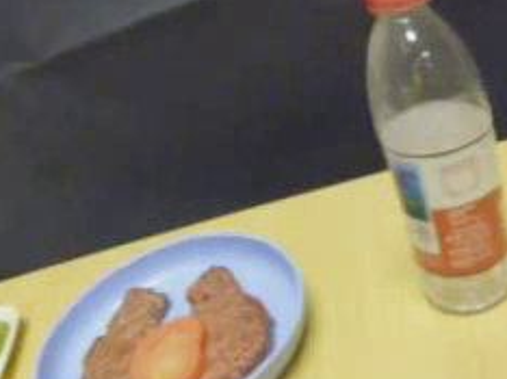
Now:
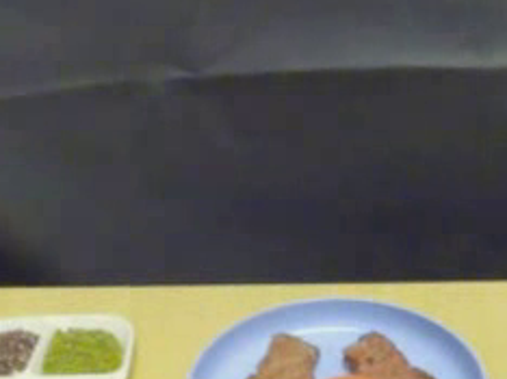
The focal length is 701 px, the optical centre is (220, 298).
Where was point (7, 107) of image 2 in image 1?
out of view
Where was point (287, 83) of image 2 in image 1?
[116, 44]
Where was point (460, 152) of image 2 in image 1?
[311, 59]
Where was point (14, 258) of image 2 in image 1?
out of view
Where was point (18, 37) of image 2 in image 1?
out of view
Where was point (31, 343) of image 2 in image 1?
out of view
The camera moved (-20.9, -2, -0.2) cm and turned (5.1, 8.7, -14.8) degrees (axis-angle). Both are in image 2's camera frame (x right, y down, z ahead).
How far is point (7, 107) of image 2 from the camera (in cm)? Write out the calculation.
In image 1: out of view, so can't triangulate
Depth by eye ≈ 72.8 cm
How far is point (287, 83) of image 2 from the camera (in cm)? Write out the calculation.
In image 1: (116, 44)
Lens distortion: too large to triangulate
Depth by eye ≈ 69.6 cm
